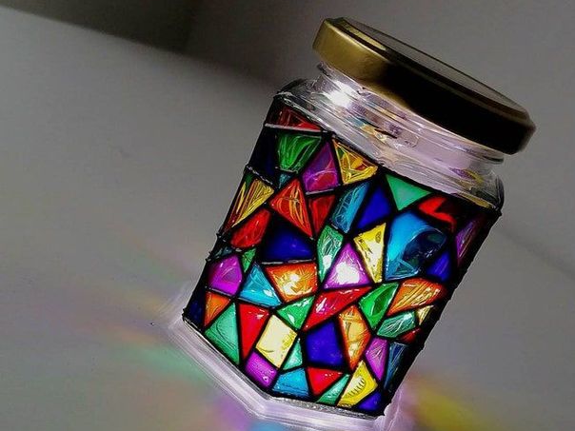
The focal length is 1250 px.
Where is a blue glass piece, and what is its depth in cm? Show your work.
Position in the image: (410, 245)
Endpoints: (388, 279), (425, 221)
Size in the image = √((425 - 388)² + (279 - 221)²) = 69 px
Physical size ≈ 1.8 cm
Depth = focal length · physical size / size in the image = 1250 · 1.8 / 69 = 32.6 cm
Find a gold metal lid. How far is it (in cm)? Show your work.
Position in the image: (425, 84)
Endpoints: (320, 30), (529, 137)
Size in the image = √((529 - 320)² + (137 - 30)²) = 235 px
Physical size ≈ 6.0 cm
Depth = focal length · physical size / size in the image = 1250 · 6.0 / 235 = 31.9 cm
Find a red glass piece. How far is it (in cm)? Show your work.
Position in the image: (332, 303)
Endpoints: (305, 323), (368, 285)
Size in the image = √((368 - 305)² + (323 - 285)²) = 74 px
Physical size ≈ 2.0 cm
Depth = focal length · physical size / size in the image = 1250 · 2.0 / 74 = 33.8 cm
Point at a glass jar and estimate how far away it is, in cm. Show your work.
Position in the image: (352, 225)
Endpoints: (261, 410), (435, 62)
Size in the image = √((435 - 261)² + (410 - 62)²) = 389 px
Physical size ≈ 10.5 cm
Depth = focal length · physical size / size in the image = 1250 · 10.5 / 389 = 33.7 cm
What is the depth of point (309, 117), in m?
0.335
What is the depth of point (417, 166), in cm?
32.9
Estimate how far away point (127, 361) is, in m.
0.341
